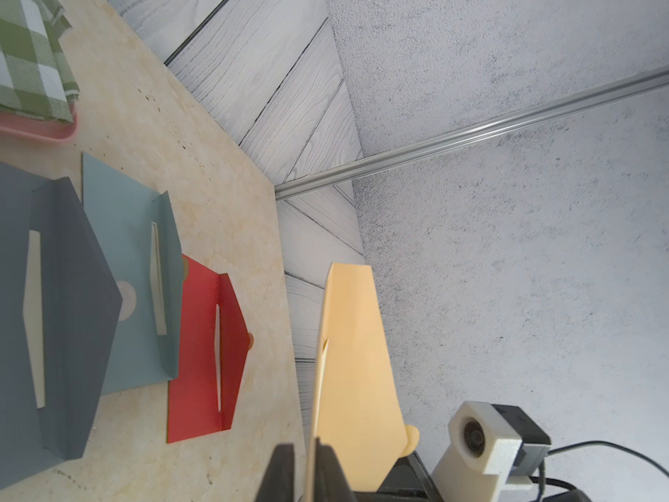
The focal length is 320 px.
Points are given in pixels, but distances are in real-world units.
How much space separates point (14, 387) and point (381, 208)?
2.545 ft

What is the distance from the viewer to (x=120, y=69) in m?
0.375

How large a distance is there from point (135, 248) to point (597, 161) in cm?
90.6

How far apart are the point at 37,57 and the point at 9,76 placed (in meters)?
0.033

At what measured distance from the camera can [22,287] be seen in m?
0.220

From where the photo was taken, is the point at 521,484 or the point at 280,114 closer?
the point at 521,484

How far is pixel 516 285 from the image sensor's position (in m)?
0.760

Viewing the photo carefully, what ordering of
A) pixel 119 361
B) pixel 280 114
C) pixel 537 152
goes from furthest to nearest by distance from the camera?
pixel 537 152, pixel 280 114, pixel 119 361

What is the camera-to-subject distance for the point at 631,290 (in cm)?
70.9

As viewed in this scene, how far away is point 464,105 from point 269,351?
2.121 ft

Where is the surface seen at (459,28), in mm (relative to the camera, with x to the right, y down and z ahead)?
(202, -343, 589)

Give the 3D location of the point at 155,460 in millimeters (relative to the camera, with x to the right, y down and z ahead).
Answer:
(-190, 208, 312)

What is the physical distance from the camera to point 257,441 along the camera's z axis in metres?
0.541

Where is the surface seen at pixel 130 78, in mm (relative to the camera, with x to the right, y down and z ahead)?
(-257, -202, 389)

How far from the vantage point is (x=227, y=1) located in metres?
0.450

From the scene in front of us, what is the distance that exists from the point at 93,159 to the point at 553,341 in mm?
846

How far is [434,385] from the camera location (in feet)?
2.482

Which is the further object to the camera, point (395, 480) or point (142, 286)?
point (142, 286)

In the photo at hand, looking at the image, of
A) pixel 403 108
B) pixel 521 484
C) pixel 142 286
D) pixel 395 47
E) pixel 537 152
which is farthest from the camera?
pixel 537 152

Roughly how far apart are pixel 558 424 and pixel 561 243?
1.129 feet

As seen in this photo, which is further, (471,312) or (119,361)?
(471,312)

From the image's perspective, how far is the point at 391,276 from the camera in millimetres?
829

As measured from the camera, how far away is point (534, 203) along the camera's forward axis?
0.788 meters
